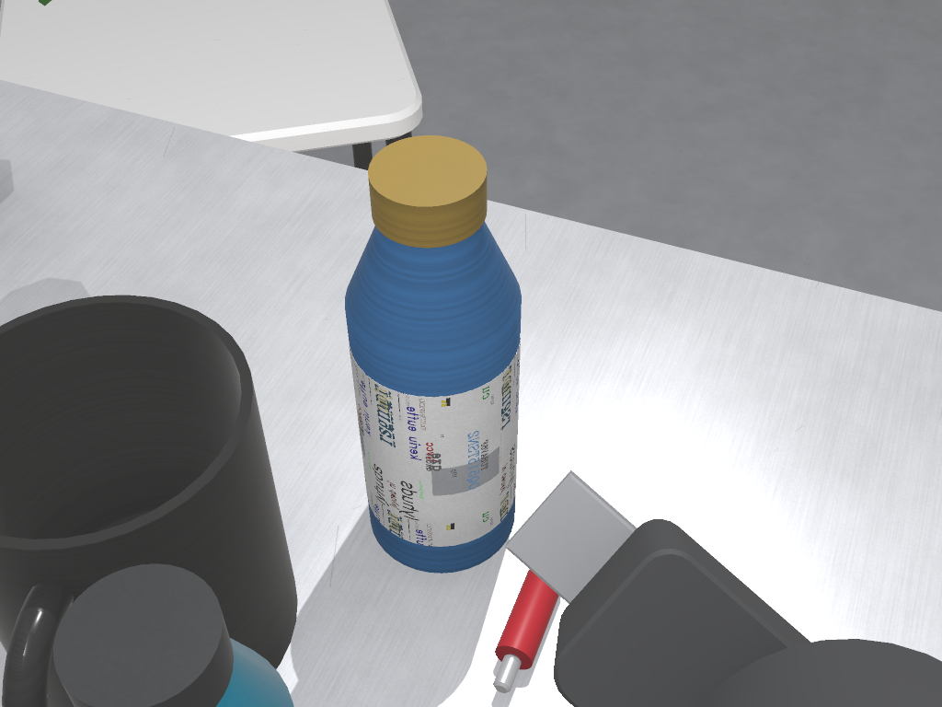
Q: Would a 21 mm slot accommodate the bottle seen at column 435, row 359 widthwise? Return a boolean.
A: false
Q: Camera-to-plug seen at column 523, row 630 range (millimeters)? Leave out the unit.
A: 344
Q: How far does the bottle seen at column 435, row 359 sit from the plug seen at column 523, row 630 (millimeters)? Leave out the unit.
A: 95
